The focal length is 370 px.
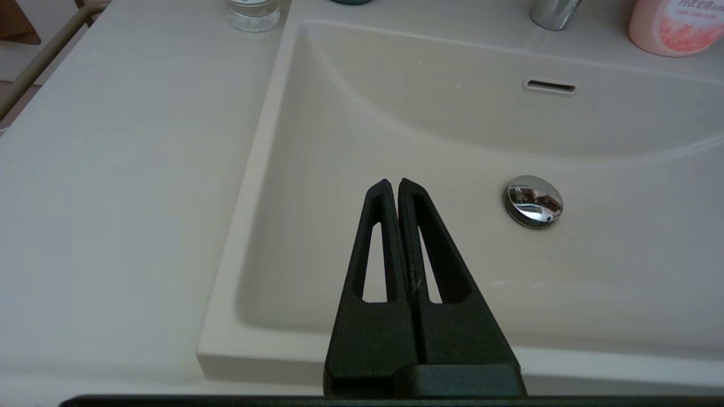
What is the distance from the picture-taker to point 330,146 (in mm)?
411

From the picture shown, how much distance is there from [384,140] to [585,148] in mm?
269

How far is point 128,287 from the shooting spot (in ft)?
0.953

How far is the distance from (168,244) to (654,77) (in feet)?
1.798

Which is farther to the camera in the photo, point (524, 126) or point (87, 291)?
point (524, 126)

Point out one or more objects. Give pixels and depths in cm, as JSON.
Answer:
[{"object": "drain plug", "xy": [533, 200], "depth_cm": 43.7}]

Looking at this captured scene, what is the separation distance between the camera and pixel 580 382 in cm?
21.7

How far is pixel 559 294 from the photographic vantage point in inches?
15.25

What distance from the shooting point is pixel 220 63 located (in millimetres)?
428

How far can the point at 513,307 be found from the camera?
37.4 centimetres

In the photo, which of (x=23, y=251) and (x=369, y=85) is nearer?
(x=23, y=251)

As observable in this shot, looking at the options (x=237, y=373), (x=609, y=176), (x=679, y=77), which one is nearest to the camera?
(x=237, y=373)

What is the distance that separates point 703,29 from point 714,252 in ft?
0.830

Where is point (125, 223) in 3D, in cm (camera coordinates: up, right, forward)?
(-1.2, -20.8, 31.6)

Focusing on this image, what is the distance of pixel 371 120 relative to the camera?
457 millimetres

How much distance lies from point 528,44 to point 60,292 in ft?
1.694

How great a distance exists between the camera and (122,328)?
0.275 m

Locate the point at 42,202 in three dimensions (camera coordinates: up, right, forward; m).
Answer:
(0.007, -0.282, 0.317)
